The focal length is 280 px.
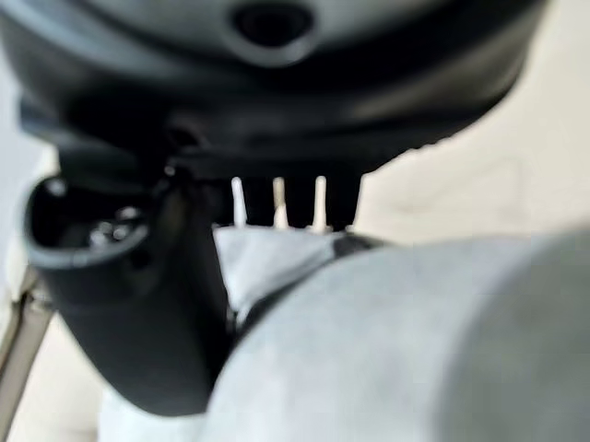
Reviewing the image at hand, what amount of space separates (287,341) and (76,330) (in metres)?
0.05

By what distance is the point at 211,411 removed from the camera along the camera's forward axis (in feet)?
0.27

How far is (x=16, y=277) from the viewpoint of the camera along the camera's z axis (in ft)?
1.50

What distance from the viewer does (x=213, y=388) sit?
0.278ft

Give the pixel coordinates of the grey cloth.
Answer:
(368, 350)

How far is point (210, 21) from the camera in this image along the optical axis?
41 mm

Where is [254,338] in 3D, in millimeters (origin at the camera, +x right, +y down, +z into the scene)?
(-11, 31, 81)

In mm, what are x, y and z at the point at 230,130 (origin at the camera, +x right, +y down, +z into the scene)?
(-12, -19, 54)

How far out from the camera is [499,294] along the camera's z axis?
0.06 meters

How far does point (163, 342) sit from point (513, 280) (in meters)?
0.08

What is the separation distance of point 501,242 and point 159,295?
0.08 m

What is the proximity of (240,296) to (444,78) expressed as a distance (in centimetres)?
9.1

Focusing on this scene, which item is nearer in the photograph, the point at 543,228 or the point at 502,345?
the point at 502,345

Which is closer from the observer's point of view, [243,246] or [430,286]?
[430,286]

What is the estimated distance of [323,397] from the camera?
0.06 metres

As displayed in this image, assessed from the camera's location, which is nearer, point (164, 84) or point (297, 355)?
point (164, 84)

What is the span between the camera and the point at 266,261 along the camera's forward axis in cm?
11.3

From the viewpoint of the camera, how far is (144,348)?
0.225ft
